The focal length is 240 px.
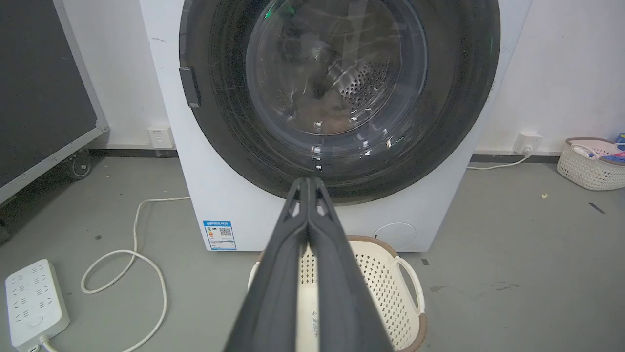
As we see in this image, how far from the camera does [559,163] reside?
3.495 feet

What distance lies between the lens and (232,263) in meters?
0.647

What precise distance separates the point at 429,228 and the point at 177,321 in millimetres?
636

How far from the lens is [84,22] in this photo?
32.20 inches

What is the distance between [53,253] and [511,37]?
3.966 feet

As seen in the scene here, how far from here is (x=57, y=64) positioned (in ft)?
2.560

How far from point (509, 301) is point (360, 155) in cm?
54.4

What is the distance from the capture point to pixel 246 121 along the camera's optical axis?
43.4 cm

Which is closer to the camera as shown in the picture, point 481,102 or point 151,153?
point 481,102

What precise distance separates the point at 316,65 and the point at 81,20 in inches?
38.97

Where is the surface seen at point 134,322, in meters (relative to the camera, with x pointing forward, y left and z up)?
(0.513, 0.395, -0.340)

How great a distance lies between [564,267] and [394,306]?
58.3 cm

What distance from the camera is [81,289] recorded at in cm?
56.9

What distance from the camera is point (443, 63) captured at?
0.371 m

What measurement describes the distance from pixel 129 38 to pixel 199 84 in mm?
770

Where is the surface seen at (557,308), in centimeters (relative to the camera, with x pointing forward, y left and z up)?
(55.2, -61.3, -34.2)

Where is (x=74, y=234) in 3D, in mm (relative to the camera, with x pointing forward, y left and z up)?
(716, 743, -202)

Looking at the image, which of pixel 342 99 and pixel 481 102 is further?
pixel 342 99

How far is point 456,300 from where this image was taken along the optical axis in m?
0.577

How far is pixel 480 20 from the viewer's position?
327 mm

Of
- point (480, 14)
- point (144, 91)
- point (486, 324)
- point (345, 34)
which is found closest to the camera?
point (480, 14)

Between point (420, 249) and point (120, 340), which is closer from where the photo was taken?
point (120, 340)

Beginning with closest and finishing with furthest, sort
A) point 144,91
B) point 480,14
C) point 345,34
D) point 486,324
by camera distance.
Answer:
point 480,14
point 345,34
point 486,324
point 144,91
